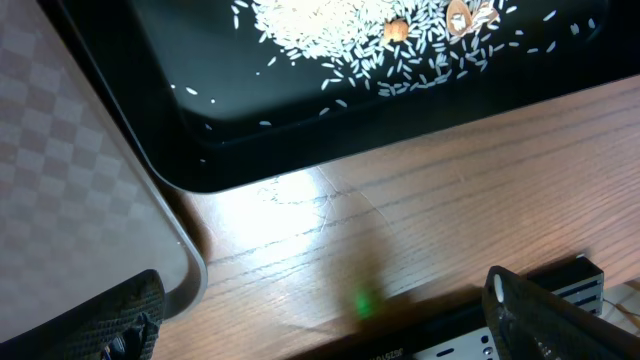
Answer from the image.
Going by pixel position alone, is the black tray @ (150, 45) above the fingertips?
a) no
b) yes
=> b
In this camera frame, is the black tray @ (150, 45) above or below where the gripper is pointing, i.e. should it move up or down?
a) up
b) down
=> a
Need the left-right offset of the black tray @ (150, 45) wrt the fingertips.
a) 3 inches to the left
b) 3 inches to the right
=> a
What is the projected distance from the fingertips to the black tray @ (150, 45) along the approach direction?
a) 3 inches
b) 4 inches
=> b
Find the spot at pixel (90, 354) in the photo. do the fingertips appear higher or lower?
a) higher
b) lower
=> a
